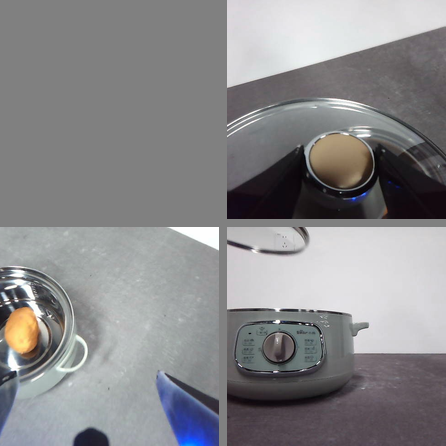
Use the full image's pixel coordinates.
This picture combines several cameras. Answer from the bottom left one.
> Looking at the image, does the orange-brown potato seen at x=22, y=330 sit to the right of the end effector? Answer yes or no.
No
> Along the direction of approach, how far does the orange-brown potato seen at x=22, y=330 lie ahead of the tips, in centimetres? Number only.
25.1
